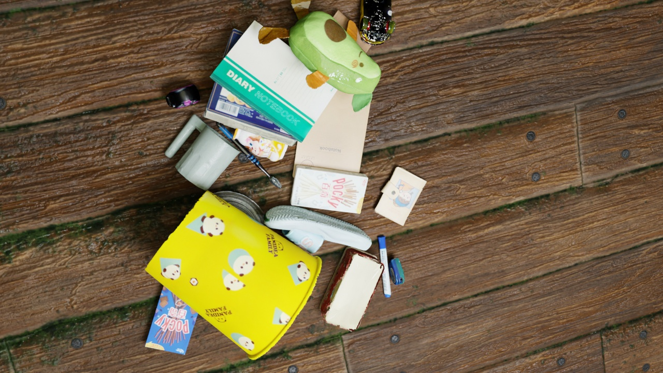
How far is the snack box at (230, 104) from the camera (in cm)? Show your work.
Edge pixels: (204, 110), (296, 140)
Actual size ≈ 18.9 cm
Size in pixels = √((296 - 204)² + (140 - 110)²) = 97 px
Focal length ≈ 480 px
Distance from the camera = focal length · actual size / size in pixels = 480 · 18.9 / 97 = 93.5 cm
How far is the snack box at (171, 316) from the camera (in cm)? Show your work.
Edge pixels: (167, 288), (148, 347)
Actual size ≈ 13.1 cm
Size in pixels = √((167 - 148)² + (347 - 288)²) = 62 px
Distance from the camera = focal length · actual size / size in pixels = 480 · 13.1 / 62 = 101.4 cm
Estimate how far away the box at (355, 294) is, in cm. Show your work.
Edge pixels: (367, 252), (334, 325)
Actual size ≈ 17.7 cm
Size in pixels = √((367 - 334)² + (325 - 252)²) = 80 px
Distance from the camera = focal length · actual size / size in pixels = 480 · 17.7 / 80 = 106.2 cm
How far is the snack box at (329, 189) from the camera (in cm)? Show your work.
Edge pixels: (292, 185), (364, 194)
Actual size ≈ 15.6 cm
Size in pixels = √((364 - 292)² + (194 - 185)²) = 73 px
Distance from the camera = focal length · actual size / size in pixels = 480 · 15.6 / 73 = 102.6 cm
